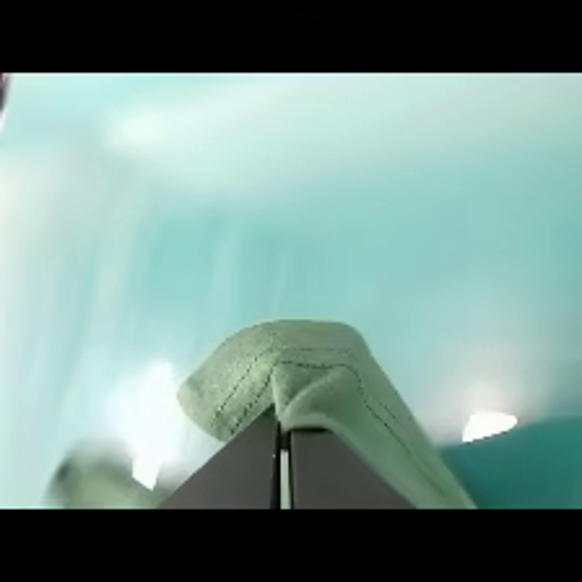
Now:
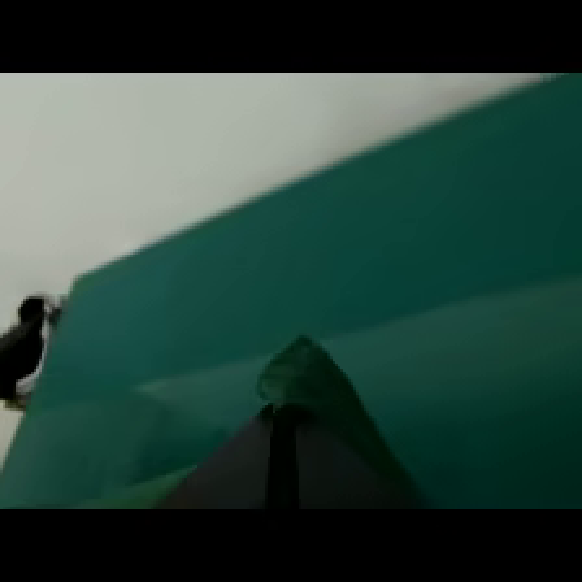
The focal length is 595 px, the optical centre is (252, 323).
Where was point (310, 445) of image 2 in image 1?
on the gripper
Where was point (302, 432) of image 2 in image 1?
on the gripper
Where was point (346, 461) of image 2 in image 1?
on the gripper
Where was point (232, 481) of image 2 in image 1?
on the gripper
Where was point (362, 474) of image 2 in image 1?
on the gripper
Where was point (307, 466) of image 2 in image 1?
on the gripper
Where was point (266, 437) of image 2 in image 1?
on the gripper
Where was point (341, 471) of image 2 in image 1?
on the gripper
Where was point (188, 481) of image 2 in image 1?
on the gripper
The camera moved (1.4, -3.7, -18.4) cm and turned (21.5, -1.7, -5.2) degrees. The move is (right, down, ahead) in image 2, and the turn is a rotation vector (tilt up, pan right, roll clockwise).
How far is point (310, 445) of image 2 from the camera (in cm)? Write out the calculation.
Same point in image 1: it moves with the camera, so can't triangulate
Depth ≈ 13.7 cm
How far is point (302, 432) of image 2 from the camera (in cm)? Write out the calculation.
Same point in image 1: it moves with the camera, so can't triangulate
Depth ≈ 14.5 cm
